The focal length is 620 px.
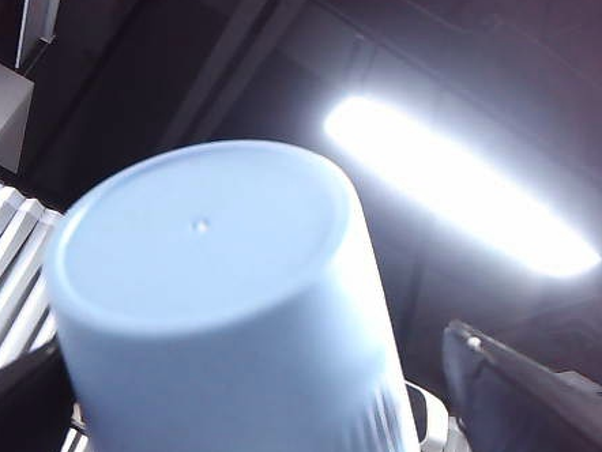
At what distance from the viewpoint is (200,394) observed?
8.7 cm

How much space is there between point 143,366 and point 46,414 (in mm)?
28

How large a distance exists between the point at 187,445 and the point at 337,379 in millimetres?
24

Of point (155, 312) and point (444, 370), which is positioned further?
point (444, 370)

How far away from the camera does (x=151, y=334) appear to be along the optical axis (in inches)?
3.32

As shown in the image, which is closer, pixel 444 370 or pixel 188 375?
pixel 188 375

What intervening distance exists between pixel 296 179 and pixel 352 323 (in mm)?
26

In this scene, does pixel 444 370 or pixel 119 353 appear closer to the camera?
pixel 119 353

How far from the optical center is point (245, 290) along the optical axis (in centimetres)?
8.8

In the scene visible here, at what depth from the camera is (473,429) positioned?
11.2 cm

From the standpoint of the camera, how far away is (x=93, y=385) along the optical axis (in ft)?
0.30

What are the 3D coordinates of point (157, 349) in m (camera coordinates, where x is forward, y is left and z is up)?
(0.085, 0.020, -0.017)

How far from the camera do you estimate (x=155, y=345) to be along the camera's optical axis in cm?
8.5

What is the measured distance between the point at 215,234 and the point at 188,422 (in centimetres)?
2.8

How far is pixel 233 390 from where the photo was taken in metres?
0.09

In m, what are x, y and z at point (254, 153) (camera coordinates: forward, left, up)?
(0.112, 0.009, 0.013)

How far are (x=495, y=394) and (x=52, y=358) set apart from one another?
0.08m

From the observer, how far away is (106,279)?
92 millimetres

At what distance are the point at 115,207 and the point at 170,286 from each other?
2.4 centimetres

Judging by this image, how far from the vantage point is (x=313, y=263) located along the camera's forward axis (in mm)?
90

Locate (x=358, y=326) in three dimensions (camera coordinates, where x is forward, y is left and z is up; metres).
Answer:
(0.095, -0.009, -0.015)
